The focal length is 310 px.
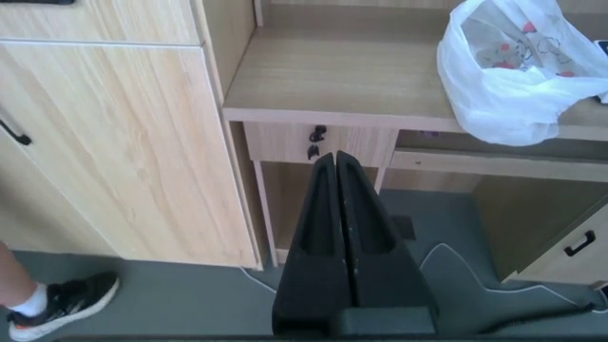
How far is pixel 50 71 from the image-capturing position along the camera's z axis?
451mm

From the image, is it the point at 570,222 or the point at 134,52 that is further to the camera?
the point at 570,222

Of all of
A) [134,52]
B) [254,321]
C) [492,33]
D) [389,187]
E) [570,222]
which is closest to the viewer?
[134,52]

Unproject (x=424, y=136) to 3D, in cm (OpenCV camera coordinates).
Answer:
(22.6, -7.3, 58.0)

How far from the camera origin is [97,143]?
0.558m

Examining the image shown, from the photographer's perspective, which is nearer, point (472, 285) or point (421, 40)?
point (421, 40)

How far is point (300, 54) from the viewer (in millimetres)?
599

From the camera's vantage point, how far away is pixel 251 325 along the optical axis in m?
0.889

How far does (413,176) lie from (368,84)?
2.263 feet

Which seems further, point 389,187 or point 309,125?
point 389,187

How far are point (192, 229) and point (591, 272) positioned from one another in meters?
1.123

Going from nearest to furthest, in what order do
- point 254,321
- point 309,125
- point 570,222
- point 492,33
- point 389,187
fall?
point 309,125, point 492,33, point 570,222, point 254,321, point 389,187

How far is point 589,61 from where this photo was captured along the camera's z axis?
48.4 cm

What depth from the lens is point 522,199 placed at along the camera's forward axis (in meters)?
0.888

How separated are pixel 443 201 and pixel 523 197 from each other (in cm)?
29.8

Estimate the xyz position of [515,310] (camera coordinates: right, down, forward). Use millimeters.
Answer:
(644, 411, 932)

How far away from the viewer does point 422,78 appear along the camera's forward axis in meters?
0.559

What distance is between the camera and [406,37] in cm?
66.0

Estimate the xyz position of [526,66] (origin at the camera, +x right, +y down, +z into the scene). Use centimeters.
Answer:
(40.6, -19.8, 55.8)

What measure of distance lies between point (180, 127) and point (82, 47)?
17.0cm

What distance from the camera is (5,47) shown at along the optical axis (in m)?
0.428

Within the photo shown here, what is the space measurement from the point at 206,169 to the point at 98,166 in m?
0.222

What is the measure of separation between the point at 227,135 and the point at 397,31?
1.447 ft
